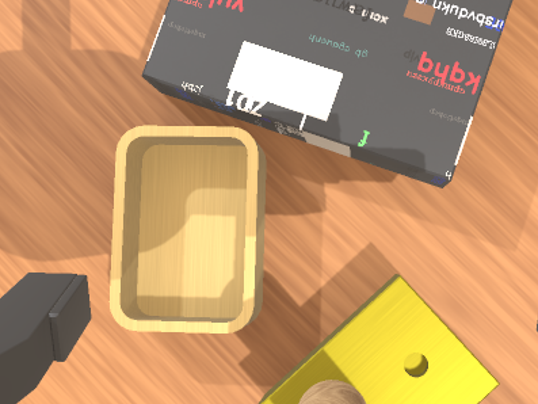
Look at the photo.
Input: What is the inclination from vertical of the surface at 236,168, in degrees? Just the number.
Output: 90
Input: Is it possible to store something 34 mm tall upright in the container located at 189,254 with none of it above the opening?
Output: no
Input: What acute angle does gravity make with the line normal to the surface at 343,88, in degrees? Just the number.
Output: 0
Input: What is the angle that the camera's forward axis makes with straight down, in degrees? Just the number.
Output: 9
